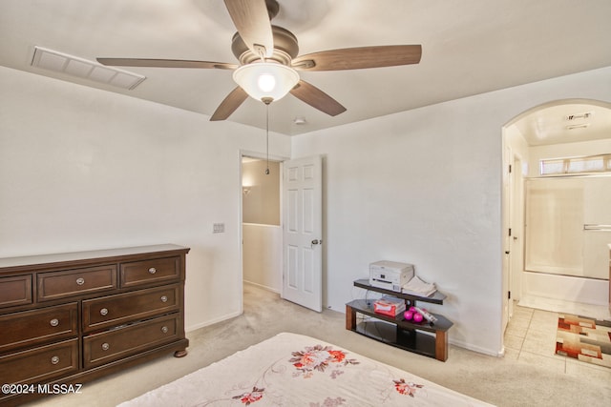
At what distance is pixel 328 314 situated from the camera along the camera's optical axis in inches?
152

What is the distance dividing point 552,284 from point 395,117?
3564mm

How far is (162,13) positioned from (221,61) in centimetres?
55

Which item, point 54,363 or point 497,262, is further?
point 497,262

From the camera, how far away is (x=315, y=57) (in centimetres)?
150

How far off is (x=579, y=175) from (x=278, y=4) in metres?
5.39

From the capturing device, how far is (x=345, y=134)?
3889 millimetres

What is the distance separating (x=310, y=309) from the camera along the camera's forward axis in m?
4.00

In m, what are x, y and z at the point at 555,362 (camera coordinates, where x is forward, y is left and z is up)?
(2.65, -2.20, -1.40)

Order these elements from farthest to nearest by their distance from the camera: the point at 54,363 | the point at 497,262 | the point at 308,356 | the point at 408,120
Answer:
the point at 408,120, the point at 497,262, the point at 54,363, the point at 308,356

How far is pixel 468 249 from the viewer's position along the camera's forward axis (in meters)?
2.90

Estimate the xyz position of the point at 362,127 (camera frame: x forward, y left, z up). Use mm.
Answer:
(3715, -700, 941)

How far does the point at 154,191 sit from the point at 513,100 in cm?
348

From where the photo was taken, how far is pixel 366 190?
12.1 ft

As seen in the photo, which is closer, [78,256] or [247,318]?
[78,256]

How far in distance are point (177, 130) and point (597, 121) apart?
15.8ft

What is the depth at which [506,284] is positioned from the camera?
3145mm

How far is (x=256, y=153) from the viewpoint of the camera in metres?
3.99

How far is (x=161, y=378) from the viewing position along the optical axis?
2.39m

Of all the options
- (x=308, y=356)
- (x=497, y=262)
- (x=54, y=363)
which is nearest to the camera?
(x=308, y=356)

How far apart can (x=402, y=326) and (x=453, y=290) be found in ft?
2.08

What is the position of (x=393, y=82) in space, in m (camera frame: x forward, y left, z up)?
(2.54, -0.75, 1.02)
